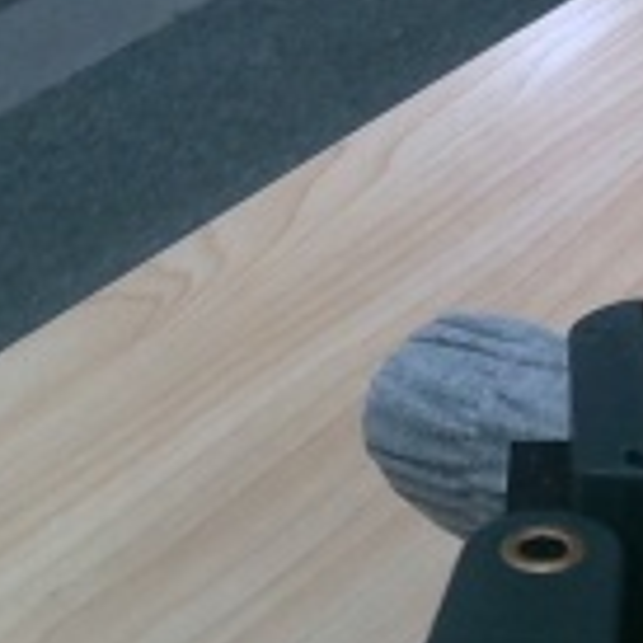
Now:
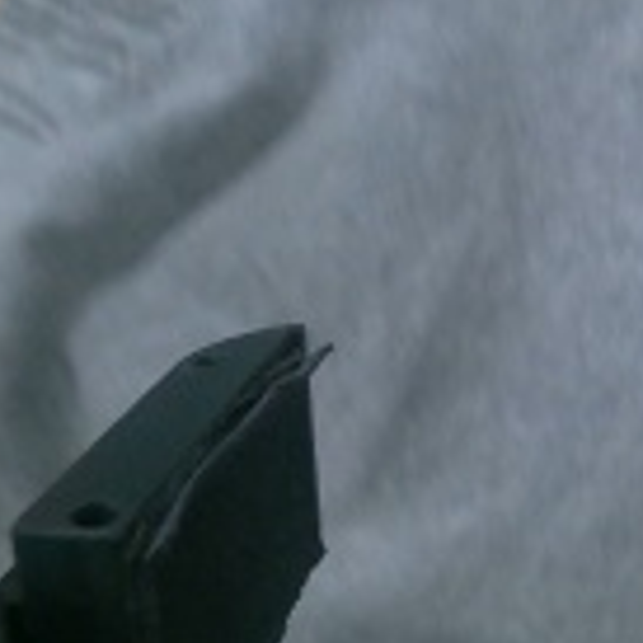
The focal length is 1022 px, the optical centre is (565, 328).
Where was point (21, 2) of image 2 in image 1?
out of view
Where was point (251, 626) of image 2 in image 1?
on the gripper
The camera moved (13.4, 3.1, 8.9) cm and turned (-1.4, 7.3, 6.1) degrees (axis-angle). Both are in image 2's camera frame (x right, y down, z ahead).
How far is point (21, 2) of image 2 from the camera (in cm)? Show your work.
Match in image 1: out of view, so can't triangulate
Depth by eye ≈ 18.4 cm
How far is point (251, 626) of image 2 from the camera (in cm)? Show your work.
Match in image 1: it moves with the camera, so can't triangulate
Depth by eye ≈ 8.0 cm
